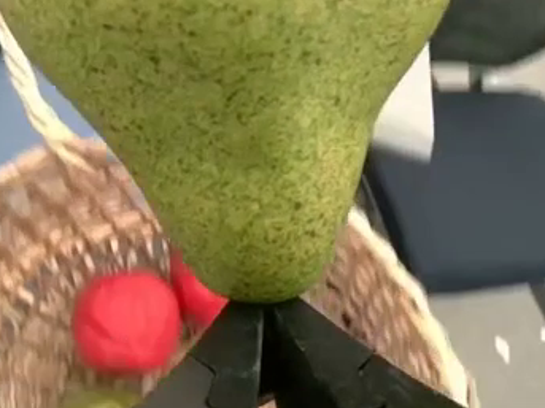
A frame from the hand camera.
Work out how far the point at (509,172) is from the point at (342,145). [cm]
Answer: 110.0 centimeters
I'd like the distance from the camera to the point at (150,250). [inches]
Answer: 16.0 inches
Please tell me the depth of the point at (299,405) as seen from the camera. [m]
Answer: 0.077 meters
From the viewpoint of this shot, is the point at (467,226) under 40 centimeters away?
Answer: no
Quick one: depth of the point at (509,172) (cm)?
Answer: 108.5 centimeters
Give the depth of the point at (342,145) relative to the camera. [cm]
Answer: 8.4 centimeters
